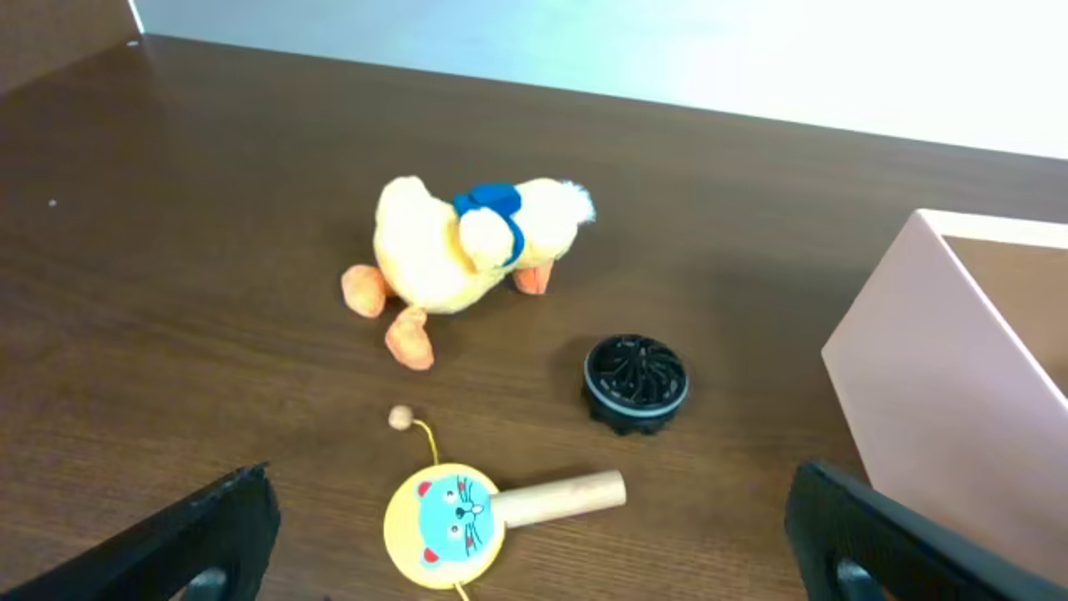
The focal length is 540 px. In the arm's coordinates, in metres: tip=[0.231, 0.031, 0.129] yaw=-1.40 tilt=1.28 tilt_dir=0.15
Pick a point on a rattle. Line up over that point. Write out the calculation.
Rattle: pixel (448, 521)
Going straight down, the gripper lands: below the picture
Offset right in the picture: about -0.025 m
Offset up in the picture: about 0.054 m
Picture right, in the arm's axes = (cos(yaw), sin(yaw)) = (cos(-1.40), sin(-1.40)) = (0.170, -0.985)
Picture up, in the arm's axes = (-sin(yaw), cos(yaw)) = (0.985, 0.170)
Move = offset right * picture right + offset up * picture up = -0.025 * (0.170, -0.985) + 0.054 * (0.985, 0.170) = (0.049, 0.034) m
Goal = tip + move = (0.231, 0.031) + (0.049, 0.034) = (0.280, 0.065) m
Distance to move = sqrt(0.049^2 + 0.034^2) = 0.060 m
Lined up before moving (within 0.02 m)? 0.060 >= 0.02, so no
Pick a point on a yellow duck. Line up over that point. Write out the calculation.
Yellow duck: pixel (459, 244)
Going straight down, the gripper lands: below the picture
Offset right in the picture: about -0.033 m
Offset up in the picture: about 0.179 m
Picture right, in the arm's axes = (cos(yaw), sin(yaw)) = (cos(-1.40), sin(-1.40)) = (0.170, -0.985)
Picture up, in the arm's axes = (-sin(yaw), cos(yaw)) = (0.985, 0.170)
Move = offset right * picture right + offset up * picture up = -0.033 * (0.170, -0.985) + 0.179 * (0.985, 0.170) = (0.171, 0.063) m
Goal = tip + move = (0.231, 0.031) + (0.171, 0.063) = (0.402, 0.094) m
Distance to move = sqrt(0.171^2 + 0.063^2) = 0.182 m
Lined up before moving (within 0.02 m)? 0.182 >= 0.02, so no
